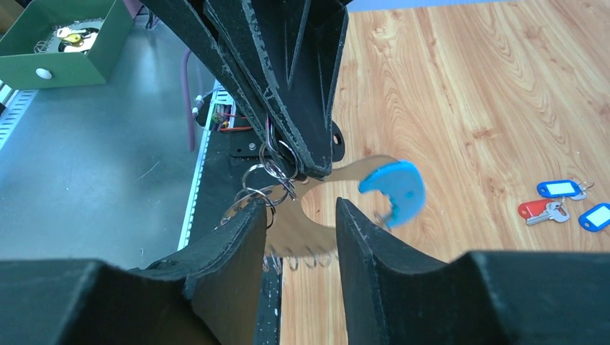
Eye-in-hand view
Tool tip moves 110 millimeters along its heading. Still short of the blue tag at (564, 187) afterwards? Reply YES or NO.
YES

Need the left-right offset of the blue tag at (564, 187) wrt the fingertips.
Right: 333 millimeters

